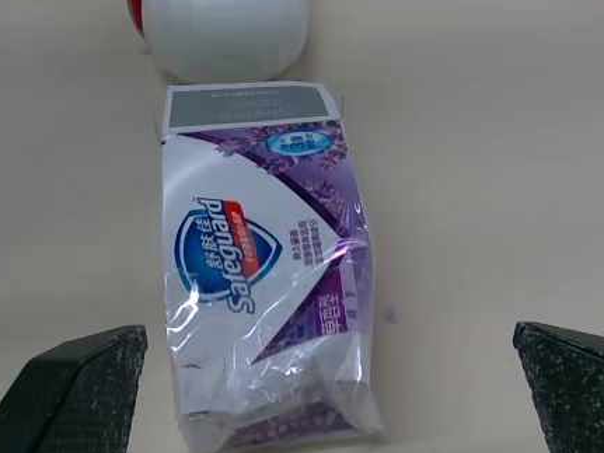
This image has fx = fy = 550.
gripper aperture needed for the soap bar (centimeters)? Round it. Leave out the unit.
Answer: 5
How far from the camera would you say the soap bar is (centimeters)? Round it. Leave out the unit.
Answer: 15
